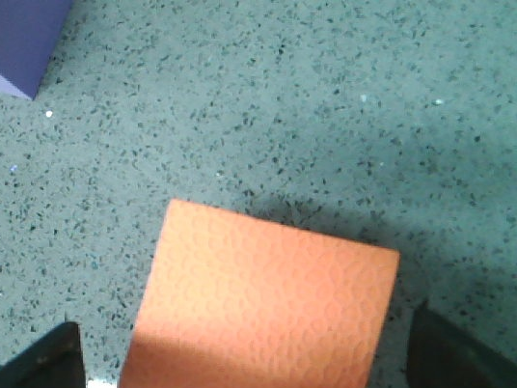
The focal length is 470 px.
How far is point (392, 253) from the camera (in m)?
0.113
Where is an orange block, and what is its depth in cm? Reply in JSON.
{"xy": [260, 318], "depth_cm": 11.3}
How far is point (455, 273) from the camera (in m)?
0.168
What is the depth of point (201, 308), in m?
0.116
